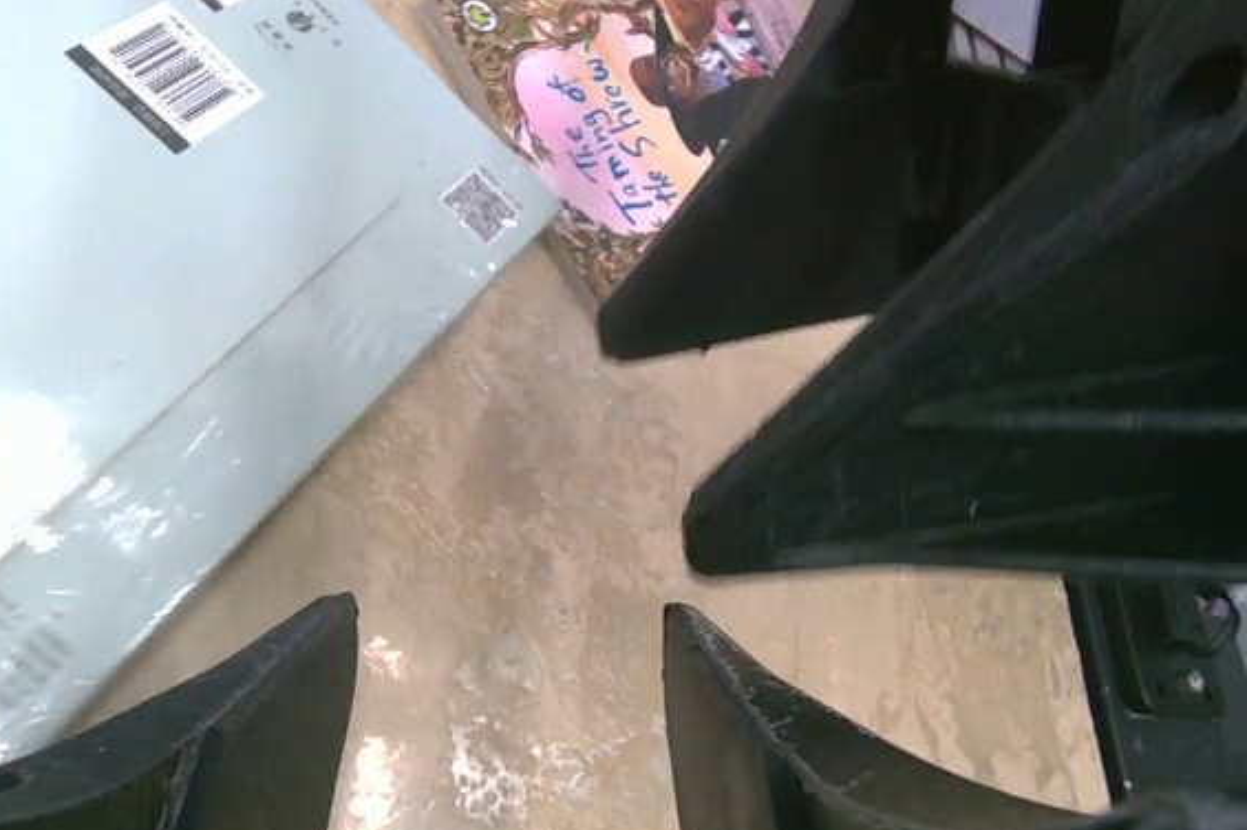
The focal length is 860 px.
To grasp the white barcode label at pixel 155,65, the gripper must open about 0.034 metres.
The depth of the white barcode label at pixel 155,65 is 0.209 metres.
